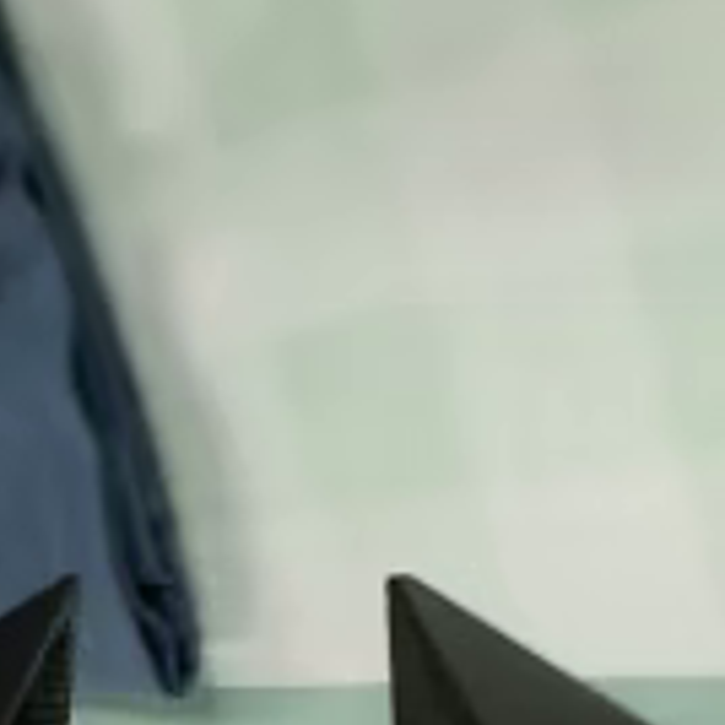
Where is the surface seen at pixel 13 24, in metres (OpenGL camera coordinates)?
(-0.084, 0.081, -0.291)

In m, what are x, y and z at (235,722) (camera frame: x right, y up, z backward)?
(-0.033, -0.093, -0.317)

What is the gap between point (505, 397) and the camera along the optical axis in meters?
0.250

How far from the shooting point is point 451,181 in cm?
24.4

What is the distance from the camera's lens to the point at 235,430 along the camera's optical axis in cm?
29.0

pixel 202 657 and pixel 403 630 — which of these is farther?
pixel 202 657

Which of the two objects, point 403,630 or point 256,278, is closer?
point 403,630

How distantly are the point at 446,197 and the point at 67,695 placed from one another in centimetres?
12.1

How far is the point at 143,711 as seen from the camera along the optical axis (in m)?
0.338

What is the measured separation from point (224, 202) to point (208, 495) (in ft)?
0.241

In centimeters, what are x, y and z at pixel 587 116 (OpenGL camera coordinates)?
(4.0, 4.4, -22.7)

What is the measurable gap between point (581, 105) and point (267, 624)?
0.146m

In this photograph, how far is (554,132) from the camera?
0.231 meters

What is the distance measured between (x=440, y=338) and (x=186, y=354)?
68mm

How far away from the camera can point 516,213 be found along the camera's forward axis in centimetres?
23.9

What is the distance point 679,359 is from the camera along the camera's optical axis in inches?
9.10

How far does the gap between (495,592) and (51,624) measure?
12.0cm

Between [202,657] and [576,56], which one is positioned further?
[202,657]

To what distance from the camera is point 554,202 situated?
0.235 metres

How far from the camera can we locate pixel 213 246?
0.278 metres

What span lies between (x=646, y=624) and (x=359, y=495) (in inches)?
2.58
